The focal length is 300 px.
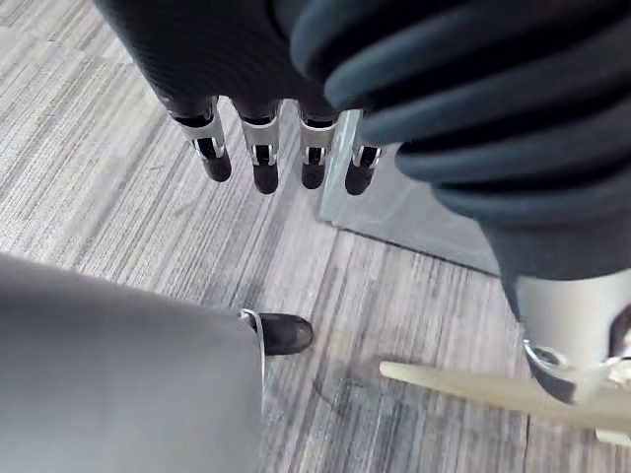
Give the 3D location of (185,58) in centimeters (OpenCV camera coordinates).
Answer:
(-3.1, -4.2, 6.8)

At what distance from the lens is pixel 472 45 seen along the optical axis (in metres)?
0.048

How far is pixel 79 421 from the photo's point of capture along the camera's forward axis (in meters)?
0.080

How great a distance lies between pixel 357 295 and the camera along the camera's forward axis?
1.790 feet

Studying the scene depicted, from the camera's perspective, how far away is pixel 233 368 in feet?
0.493

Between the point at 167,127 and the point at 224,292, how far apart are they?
365mm

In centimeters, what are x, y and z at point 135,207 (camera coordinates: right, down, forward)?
(-33.9, -6.6, 53.7)

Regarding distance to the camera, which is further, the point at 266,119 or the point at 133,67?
the point at 133,67

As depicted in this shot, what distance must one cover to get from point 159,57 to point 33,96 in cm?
79.9

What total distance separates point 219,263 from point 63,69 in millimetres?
553

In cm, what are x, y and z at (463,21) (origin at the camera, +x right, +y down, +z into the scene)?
(2.1, -3.4, 4.5)

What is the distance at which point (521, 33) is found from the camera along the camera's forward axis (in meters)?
0.047

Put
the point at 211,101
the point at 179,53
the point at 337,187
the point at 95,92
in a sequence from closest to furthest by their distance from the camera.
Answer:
the point at 179,53
the point at 211,101
the point at 337,187
the point at 95,92

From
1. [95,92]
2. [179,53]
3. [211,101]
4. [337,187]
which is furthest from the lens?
[95,92]

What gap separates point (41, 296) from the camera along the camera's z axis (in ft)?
0.265

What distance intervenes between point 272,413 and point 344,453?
0.126 m

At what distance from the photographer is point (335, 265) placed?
558 millimetres

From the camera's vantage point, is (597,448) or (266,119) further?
(597,448)

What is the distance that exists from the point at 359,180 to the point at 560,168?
0.282 feet

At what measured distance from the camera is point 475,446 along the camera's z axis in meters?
0.487

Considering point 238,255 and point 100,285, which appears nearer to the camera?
point 100,285

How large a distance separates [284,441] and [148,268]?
13.93 inches

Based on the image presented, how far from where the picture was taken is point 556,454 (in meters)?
0.505
